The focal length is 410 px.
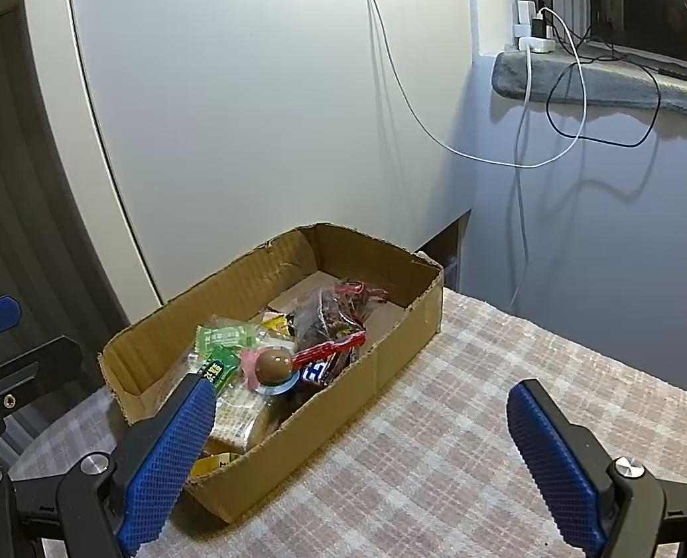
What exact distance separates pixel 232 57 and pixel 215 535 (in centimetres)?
40.5

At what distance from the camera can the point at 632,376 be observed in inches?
11.09

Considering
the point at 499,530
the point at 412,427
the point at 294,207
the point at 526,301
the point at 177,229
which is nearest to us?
the point at 499,530

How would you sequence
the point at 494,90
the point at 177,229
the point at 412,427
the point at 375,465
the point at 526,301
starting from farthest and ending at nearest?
the point at 526,301
the point at 494,90
the point at 177,229
the point at 412,427
the point at 375,465

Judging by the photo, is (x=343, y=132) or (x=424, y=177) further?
(x=424, y=177)

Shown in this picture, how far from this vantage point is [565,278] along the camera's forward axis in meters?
0.723

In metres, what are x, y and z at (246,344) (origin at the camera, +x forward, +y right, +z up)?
(0.305, -0.075, -0.050)

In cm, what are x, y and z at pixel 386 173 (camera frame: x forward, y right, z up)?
(57.7, 6.1, 15.3)

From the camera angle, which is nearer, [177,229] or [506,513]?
[506,513]

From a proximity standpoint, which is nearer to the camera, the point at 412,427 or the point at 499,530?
the point at 499,530

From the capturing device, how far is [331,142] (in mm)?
482

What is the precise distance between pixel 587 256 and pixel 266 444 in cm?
68.5

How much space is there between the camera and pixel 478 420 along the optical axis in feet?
0.918

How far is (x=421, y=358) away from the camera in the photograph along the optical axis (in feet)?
1.115

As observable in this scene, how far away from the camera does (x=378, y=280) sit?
401mm

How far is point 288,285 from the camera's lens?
0.431m

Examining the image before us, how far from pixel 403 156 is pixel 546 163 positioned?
278mm

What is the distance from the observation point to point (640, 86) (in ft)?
1.473

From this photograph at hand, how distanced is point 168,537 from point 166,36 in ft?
1.302

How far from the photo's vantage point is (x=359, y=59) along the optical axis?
461 mm

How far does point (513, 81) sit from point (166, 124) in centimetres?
56.1

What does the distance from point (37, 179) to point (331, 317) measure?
355 millimetres

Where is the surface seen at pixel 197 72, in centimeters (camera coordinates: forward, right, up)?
(32.8, -13.7, 19.0)
